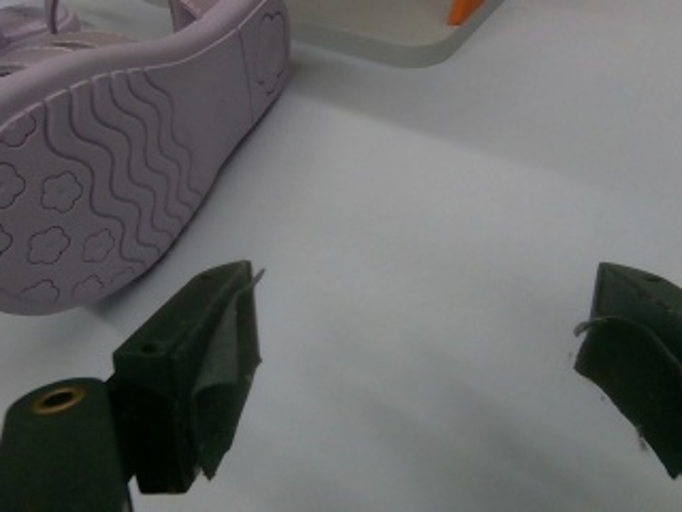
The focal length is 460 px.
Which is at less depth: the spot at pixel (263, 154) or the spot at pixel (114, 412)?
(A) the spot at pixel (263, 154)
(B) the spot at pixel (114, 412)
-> (B)
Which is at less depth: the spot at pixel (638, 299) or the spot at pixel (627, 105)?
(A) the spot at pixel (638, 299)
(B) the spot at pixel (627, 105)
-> (A)
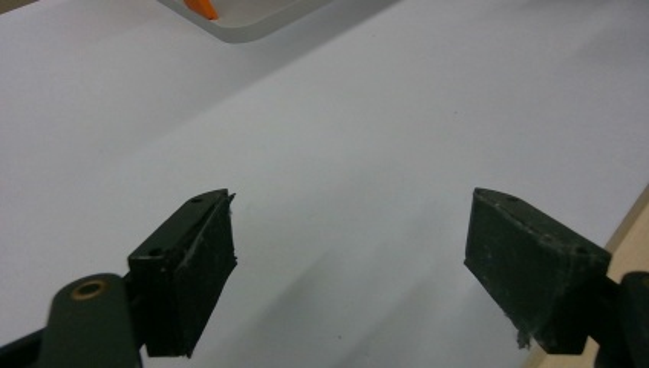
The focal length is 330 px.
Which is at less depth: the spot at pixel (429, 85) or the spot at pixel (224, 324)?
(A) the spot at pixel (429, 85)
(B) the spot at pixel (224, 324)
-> (B)
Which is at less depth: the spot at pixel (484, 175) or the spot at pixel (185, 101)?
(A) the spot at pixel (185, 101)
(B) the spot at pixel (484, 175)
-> (B)
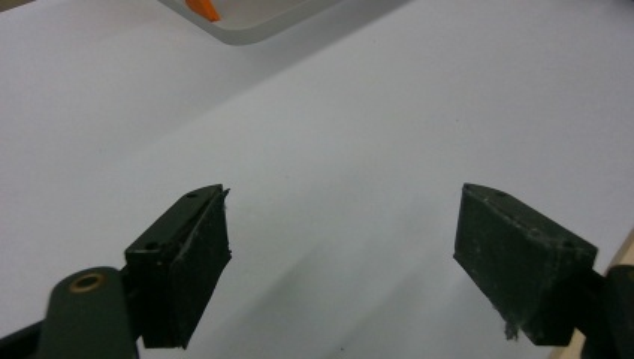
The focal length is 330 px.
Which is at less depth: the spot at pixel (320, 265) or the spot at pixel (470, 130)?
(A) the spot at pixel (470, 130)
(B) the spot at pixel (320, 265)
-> (B)
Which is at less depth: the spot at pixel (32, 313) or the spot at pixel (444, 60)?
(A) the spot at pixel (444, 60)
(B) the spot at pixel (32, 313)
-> (B)
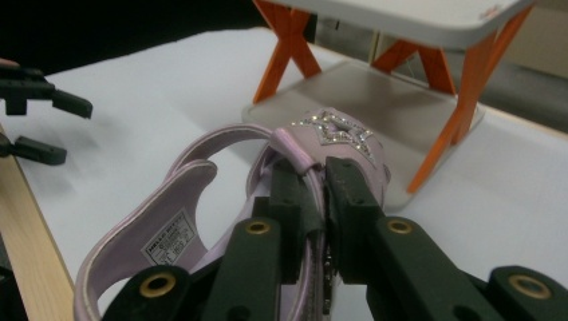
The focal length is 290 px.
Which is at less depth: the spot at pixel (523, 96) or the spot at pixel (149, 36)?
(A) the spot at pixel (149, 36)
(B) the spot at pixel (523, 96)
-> (A)
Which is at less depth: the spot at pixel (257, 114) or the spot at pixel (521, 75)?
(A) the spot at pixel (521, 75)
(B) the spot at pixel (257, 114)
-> (B)
